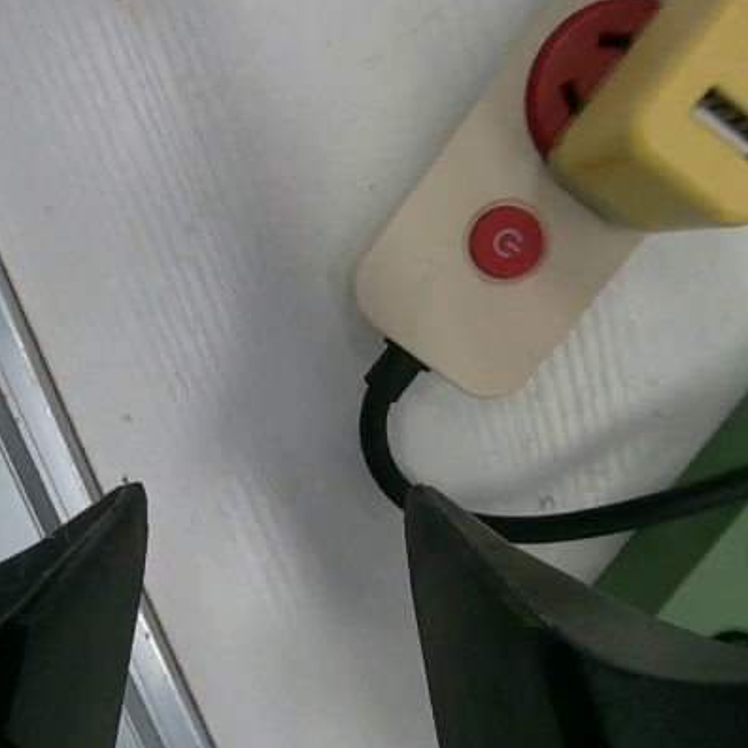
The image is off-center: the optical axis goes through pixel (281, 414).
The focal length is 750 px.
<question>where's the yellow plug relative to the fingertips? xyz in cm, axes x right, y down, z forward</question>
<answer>(6.6, -6.4, -4.6)</answer>
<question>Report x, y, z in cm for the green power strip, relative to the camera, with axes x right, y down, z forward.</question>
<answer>(9.4, 3.6, 17.0)</answer>
